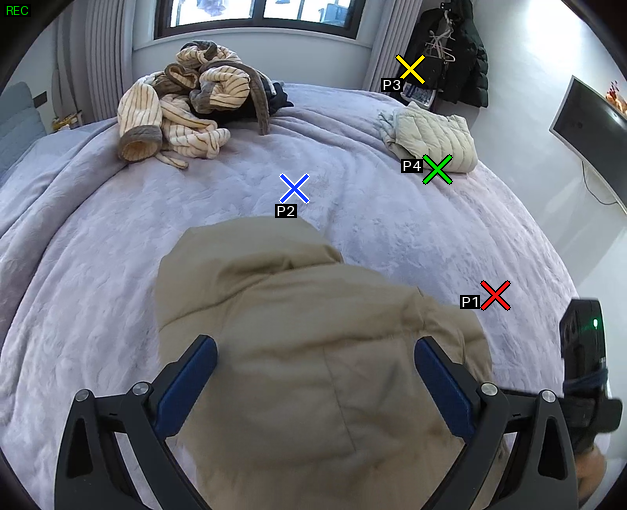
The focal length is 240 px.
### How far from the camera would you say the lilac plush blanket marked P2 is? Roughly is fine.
approximately 16 in

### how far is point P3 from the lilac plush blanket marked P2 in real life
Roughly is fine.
approximately 57 in

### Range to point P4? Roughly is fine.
approximately 21 in

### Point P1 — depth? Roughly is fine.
approximately 13 in

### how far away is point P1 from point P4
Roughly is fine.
approximately 15 in

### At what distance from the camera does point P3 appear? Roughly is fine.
approximately 42 in

